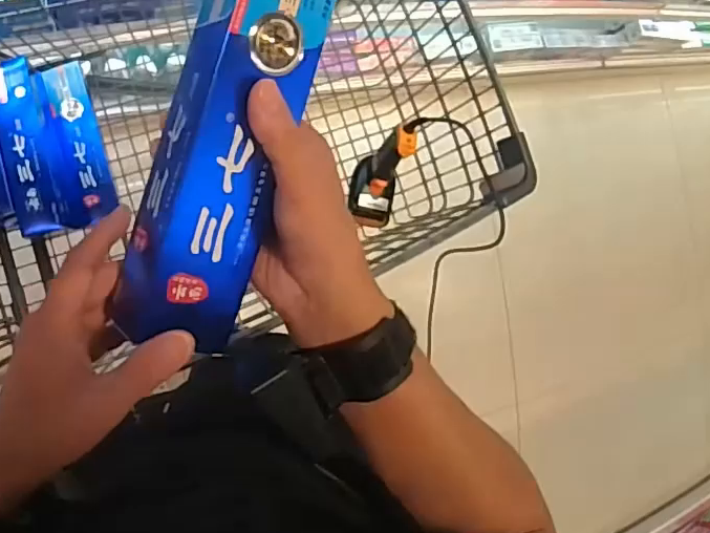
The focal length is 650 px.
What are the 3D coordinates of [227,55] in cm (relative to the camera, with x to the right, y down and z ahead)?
(-5.8, -9.9, 28.7)

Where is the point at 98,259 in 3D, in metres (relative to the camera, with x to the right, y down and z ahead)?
(-0.127, -0.002, 0.304)

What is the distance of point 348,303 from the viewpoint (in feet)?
1.089

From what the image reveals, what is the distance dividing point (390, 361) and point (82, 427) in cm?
15.8

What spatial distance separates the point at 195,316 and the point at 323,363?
0.072m

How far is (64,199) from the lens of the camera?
738mm

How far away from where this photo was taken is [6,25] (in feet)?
2.515

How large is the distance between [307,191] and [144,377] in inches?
4.69

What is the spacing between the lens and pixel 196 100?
0.968ft

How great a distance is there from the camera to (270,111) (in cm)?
29.4

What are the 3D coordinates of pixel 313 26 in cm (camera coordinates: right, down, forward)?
(-1.7, -11.9, 30.9)

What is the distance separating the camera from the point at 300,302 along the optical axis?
0.341m

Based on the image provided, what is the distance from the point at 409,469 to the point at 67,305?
0.207 m

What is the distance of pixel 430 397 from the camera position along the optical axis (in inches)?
14.08

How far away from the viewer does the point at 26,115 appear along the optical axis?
704 millimetres

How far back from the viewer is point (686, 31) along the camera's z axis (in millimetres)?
1517
